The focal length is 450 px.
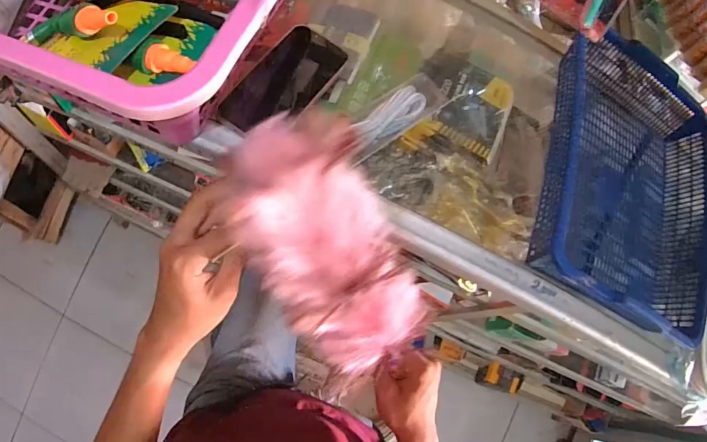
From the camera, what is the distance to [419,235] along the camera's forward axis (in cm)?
43.0

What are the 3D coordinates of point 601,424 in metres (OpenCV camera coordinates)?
(0.880, 0.659, 1.241)

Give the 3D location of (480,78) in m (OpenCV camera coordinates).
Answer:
(0.207, -0.225, 0.668)

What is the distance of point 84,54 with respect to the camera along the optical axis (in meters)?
0.326

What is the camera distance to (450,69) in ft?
2.194

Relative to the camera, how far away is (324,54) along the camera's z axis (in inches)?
22.78

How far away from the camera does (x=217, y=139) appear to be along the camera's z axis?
422 millimetres

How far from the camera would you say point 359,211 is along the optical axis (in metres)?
0.314

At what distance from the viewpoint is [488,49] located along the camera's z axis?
0.847 meters

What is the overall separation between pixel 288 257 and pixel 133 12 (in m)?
0.280

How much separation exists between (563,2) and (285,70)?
0.349 metres

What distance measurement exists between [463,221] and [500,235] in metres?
0.064

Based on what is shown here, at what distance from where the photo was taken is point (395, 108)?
0.397 metres

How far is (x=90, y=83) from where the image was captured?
0.266m

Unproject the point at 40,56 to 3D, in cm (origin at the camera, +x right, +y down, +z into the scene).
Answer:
(-22.8, -13.0, 25.9)
